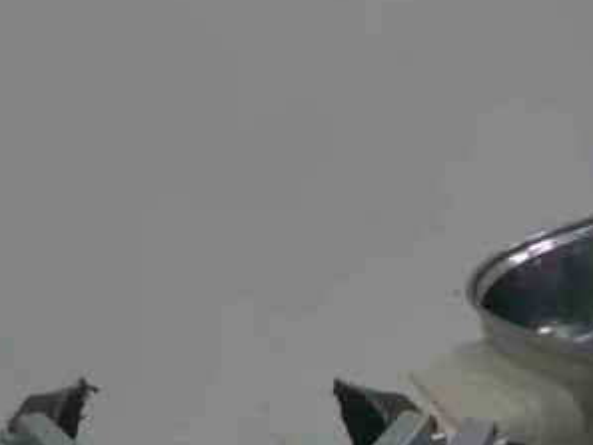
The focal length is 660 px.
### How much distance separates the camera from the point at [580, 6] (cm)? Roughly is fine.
68 centimeters

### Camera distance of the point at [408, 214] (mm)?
665 millimeters

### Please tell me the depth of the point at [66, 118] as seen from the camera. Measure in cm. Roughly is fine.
57 centimeters

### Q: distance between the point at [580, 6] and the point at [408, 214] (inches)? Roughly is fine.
10 inches

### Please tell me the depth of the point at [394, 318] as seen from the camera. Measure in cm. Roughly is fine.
68 centimeters

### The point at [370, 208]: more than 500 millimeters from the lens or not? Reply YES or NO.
YES

